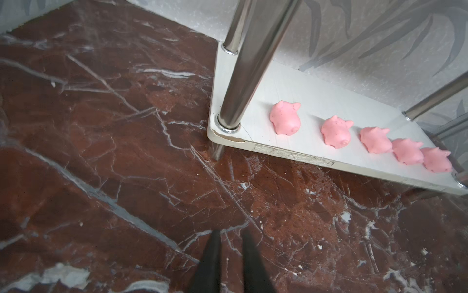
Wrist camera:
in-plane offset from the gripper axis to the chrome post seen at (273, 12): right: 0.027 m / up: 0.111 m
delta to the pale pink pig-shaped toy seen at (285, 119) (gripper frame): right: 0.064 m / up: 0.026 m / forward: 0.124 m
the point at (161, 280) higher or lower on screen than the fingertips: lower
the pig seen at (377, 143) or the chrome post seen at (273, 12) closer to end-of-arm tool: the chrome post
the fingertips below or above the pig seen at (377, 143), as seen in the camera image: below
